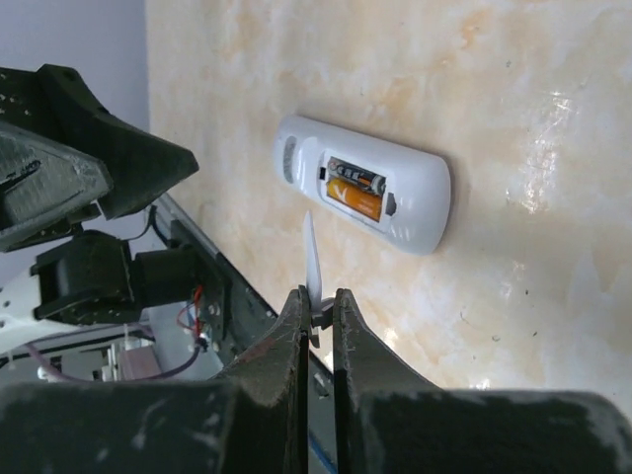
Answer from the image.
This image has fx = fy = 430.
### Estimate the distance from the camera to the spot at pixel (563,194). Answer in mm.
About 139mm from the camera.

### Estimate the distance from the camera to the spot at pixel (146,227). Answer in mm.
About 713mm from the camera.

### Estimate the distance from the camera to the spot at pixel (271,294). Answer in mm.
About 353mm from the camera.

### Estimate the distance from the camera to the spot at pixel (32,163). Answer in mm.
About 192mm from the camera.

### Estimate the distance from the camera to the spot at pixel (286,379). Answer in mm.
About 74mm from the camera.

